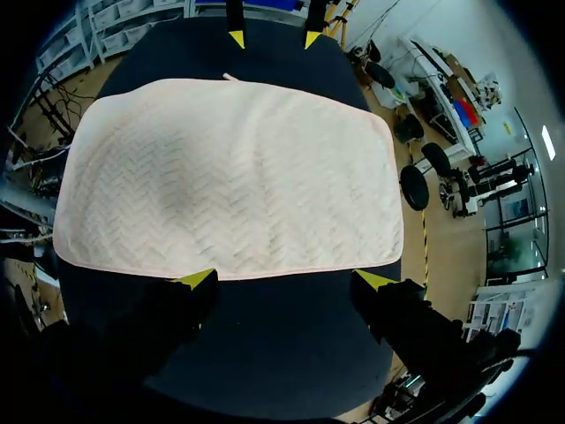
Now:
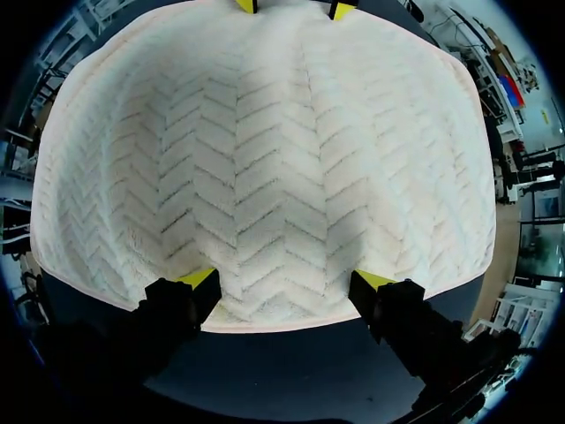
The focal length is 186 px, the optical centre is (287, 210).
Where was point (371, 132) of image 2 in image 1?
[292, 188]
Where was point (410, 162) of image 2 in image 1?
[314, 200]
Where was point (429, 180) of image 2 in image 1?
[326, 208]
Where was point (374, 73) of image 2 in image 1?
[300, 151]
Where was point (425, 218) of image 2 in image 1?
[323, 227]
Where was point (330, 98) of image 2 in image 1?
[273, 172]
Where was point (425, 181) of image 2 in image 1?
[323, 209]
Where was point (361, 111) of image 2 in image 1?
[288, 177]
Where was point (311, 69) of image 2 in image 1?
[265, 154]
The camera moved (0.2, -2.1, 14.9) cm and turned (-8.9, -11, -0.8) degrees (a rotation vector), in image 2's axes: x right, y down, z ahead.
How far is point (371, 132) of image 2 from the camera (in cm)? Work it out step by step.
Same point in image 1: (292, 188)
Lens distortion: too large to triangulate
Depth by eye ≈ 11.1 cm
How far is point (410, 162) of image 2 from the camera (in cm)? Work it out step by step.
Same point in image 1: (314, 200)
Lens distortion: too large to triangulate
Depth by eye ≈ 11.2 cm
